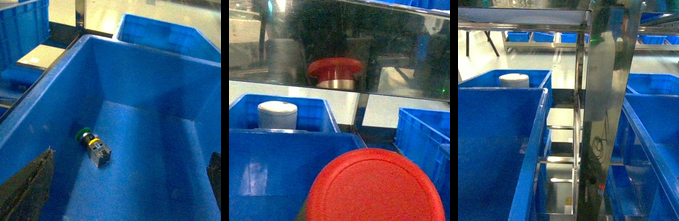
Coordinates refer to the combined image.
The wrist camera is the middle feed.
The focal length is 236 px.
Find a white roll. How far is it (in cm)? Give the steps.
Location: (277, 114)
Edge pixels: (258, 114), (296, 115)
Apparent size = sqrt((296 - 258)**2 + (115 - 114)**2) = 38 px
Real size ~ 13.7 cm
Distance = focal length * real size / apparent size = 236 * 13.7 / 38 = 85.1 cm
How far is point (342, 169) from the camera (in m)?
0.068
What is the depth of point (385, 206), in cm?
6.4
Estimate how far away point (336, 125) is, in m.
0.676
